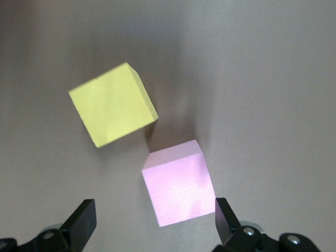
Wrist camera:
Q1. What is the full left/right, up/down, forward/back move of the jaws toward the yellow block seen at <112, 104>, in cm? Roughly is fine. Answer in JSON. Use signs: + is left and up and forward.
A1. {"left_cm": 4, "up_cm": 8, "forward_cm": 3}

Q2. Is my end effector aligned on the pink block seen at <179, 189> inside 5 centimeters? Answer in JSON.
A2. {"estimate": true}

